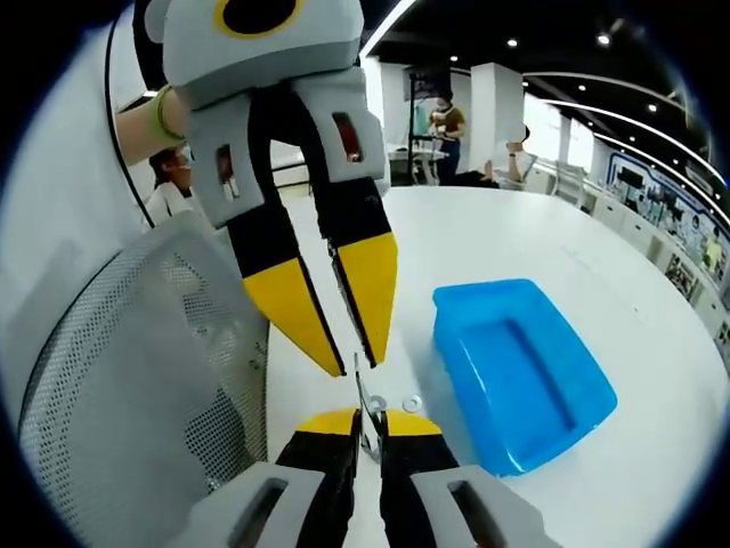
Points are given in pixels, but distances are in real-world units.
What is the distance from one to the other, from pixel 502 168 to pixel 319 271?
2108 mm

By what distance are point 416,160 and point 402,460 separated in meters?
2.42

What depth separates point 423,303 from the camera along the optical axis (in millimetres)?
276

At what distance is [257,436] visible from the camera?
0.17m

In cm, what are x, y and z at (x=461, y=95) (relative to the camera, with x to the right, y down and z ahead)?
(174.5, -367.2, 312.5)

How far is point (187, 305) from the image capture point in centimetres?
18.4

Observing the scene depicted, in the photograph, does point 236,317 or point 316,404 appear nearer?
point 316,404

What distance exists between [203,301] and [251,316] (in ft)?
0.21

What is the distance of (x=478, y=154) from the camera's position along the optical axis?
307.2 cm

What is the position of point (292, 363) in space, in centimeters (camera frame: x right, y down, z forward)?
(-7.1, 6.8, 21.4)

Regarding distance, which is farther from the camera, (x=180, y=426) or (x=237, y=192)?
(x=180, y=426)

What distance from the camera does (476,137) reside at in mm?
2976

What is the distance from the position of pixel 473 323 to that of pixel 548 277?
20.4 cm

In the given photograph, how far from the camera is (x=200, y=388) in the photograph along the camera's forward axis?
0.528 feet

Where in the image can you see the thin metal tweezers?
[366,401]

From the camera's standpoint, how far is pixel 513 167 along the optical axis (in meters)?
1.60

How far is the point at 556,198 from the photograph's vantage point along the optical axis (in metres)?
0.81

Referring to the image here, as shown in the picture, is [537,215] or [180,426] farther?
[537,215]
